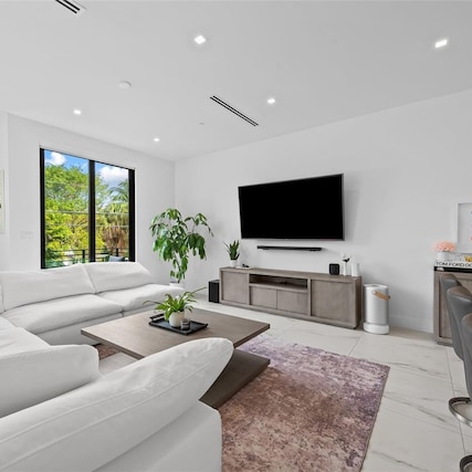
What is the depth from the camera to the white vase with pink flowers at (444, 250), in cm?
321.9
